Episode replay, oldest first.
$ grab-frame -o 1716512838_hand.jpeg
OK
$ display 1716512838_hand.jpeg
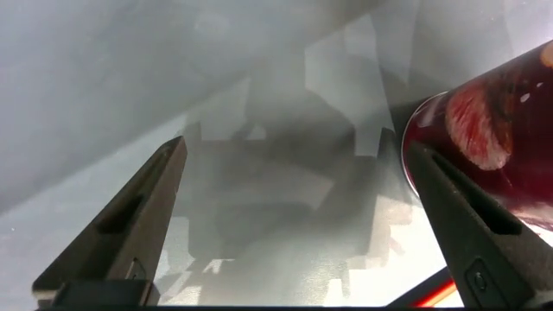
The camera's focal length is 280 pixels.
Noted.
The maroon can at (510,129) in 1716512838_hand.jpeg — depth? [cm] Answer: Depth: 8.3 cm.
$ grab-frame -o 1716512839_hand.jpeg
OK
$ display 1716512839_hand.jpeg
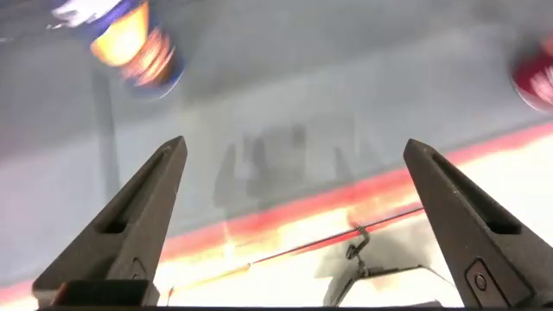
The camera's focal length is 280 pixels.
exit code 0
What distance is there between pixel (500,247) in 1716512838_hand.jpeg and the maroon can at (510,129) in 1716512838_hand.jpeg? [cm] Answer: Around 3.5 cm, point to point.
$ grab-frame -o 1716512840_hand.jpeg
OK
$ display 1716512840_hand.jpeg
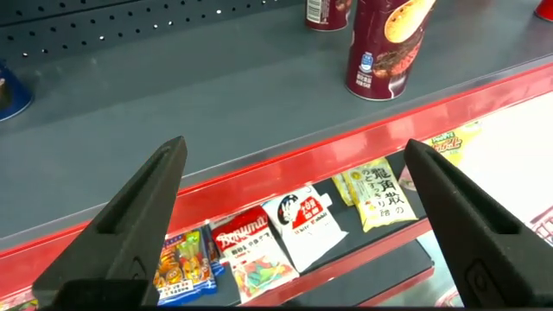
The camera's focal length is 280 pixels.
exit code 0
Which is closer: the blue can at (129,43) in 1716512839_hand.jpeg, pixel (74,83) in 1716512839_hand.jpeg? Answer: The blue can at (129,43) in 1716512839_hand.jpeg, I think.
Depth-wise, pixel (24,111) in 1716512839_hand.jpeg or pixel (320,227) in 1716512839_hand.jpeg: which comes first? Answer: Pixel (320,227) in 1716512839_hand.jpeg.
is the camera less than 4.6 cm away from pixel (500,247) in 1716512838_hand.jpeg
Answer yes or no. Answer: no
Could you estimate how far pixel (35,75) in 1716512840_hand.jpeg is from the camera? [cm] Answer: 37.3 cm from the camera.
